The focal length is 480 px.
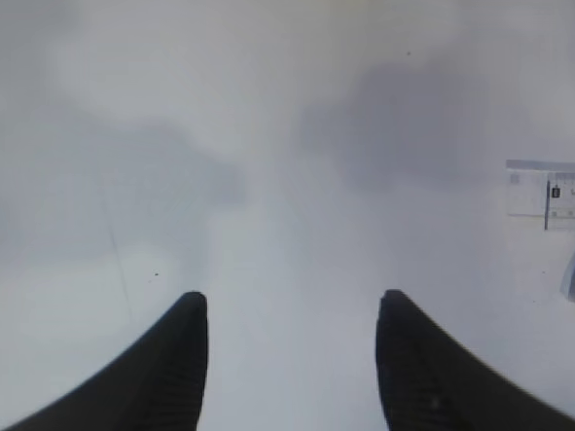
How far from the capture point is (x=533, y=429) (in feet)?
0.218

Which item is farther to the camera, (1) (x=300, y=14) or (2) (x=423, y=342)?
(1) (x=300, y=14)

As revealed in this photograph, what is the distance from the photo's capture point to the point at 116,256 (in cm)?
23.7

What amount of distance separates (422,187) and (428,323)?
165 mm

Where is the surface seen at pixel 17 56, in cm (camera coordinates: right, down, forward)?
(-12.8, -7.6, 22.7)

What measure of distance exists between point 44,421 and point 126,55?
0.202 metres

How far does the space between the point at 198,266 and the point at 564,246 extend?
200mm

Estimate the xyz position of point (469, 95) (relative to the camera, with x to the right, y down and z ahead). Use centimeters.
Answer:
(9.8, -6.4, 25.7)

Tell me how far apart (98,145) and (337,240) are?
12.8cm

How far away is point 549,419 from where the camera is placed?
0.227 feet

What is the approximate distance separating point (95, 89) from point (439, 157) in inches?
7.04

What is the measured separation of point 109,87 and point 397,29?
5.90 inches

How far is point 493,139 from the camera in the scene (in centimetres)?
26.0

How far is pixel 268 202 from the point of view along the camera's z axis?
0.245 meters

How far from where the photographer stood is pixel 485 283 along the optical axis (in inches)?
10.39

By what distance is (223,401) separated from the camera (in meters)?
0.248

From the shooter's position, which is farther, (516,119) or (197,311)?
(516,119)

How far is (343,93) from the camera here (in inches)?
9.75

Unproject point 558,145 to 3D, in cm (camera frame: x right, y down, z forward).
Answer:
(14.9, -3.9, 26.5)

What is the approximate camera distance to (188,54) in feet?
0.775

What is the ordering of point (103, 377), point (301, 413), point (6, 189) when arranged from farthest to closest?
point (301, 413) > point (6, 189) > point (103, 377)

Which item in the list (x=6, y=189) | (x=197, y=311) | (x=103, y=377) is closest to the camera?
(x=103, y=377)

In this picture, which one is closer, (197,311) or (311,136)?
(197,311)
